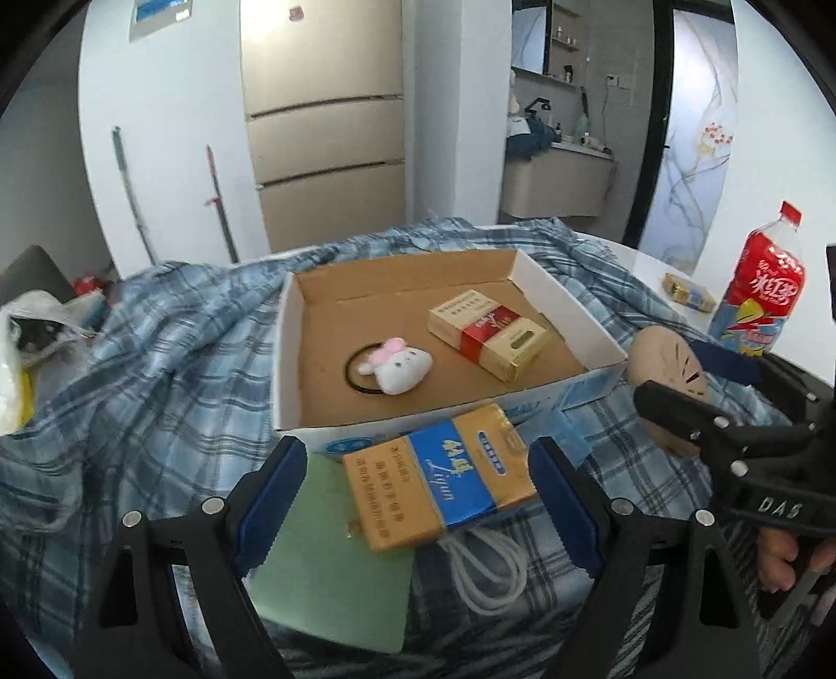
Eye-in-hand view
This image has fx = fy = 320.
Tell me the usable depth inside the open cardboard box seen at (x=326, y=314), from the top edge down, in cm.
4.1 centimeters
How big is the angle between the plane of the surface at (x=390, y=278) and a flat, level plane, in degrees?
82 deg
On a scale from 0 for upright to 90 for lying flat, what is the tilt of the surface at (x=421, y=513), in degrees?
87 deg
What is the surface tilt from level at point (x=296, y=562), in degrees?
27 deg
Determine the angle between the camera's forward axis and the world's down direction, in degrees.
50 deg
